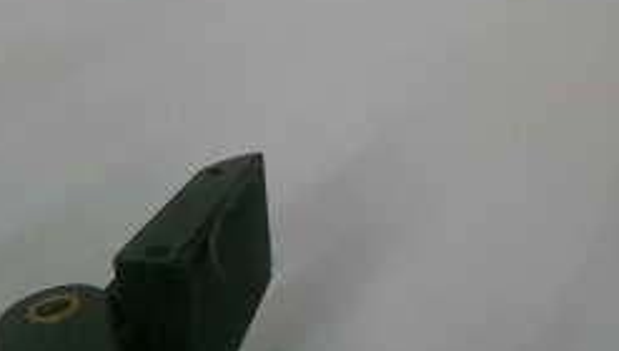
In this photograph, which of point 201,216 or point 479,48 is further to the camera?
point 479,48

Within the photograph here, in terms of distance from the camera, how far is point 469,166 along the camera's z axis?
181mm

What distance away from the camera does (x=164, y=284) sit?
0.225 feet

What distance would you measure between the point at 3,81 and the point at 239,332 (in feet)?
0.38

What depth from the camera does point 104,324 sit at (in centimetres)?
6.6

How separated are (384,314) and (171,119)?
84 mm

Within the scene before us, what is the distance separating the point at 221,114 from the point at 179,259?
10.7 centimetres

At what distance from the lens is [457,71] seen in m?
0.20

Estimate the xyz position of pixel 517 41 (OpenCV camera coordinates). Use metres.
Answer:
(0.085, -0.055, 0.213)

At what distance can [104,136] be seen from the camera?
0.528ft

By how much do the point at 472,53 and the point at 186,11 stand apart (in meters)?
0.10

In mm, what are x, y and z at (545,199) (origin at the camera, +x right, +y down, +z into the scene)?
(83, 8, 181)

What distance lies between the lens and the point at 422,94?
190mm

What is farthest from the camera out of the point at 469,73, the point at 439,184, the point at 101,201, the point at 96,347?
the point at 469,73

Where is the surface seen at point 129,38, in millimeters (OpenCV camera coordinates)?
(-54, -42, 177)

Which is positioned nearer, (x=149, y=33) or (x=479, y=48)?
(x=149, y=33)

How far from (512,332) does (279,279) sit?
7.2 cm

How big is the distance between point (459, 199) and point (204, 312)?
4.68 inches

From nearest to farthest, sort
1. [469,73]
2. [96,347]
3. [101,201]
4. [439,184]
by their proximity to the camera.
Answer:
[96,347] < [101,201] < [439,184] < [469,73]

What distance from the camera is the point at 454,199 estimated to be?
0.17 meters

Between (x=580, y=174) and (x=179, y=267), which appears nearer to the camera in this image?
(x=179, y=267)

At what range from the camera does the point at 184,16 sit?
0.18 m

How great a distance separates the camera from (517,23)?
218 mm
